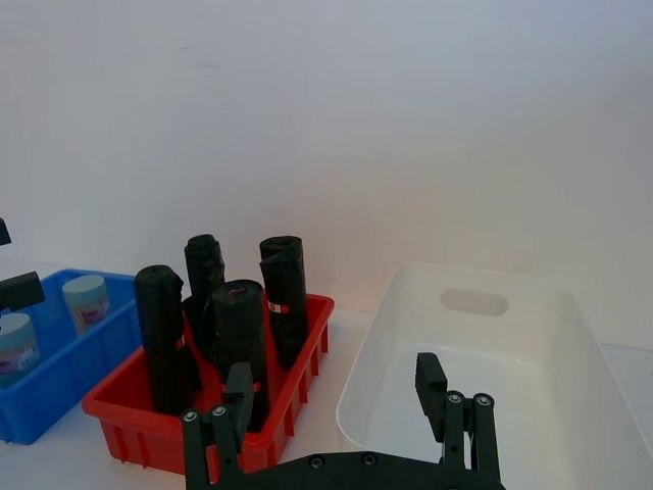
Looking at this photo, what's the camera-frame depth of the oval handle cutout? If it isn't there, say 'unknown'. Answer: 48.9 cm.
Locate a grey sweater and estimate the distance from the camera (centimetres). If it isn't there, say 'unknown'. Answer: unknown
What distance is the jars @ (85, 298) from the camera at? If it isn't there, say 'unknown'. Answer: 51.1 cm.
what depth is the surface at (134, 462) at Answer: 36.9 cm.
